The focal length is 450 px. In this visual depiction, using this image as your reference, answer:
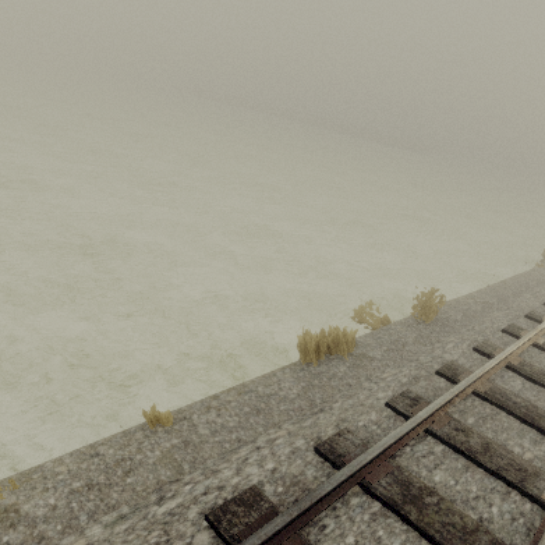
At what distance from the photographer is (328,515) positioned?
3.63 m

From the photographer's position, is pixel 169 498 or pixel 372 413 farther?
pixel 372 413

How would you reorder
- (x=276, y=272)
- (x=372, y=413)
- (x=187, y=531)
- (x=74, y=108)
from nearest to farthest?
(x=187, y=531), (x=372, y=413), (x=276, y=272), (x=74, y=108)

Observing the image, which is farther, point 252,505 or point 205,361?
point 205,361

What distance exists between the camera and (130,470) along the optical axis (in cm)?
382

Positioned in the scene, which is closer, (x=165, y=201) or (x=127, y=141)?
(x=165, y=201)

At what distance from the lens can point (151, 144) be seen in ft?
86.1

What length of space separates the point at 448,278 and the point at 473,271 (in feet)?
6.74

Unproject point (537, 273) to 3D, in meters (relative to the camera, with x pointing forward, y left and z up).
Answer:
(13.80, -8.00, -0.13)

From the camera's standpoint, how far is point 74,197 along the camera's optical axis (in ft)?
48.9

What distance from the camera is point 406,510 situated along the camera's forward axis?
3784mm

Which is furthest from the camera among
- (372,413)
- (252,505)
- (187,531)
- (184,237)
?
(184,237)

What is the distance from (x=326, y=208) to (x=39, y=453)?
17.9 meters

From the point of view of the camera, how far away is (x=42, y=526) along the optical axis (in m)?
3.16

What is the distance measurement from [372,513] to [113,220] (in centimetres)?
1201

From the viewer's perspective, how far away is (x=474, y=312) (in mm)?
9446

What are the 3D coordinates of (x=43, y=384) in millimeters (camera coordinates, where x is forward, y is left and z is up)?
(6327, 3371, -1656)

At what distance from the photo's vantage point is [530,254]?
21.4 meters
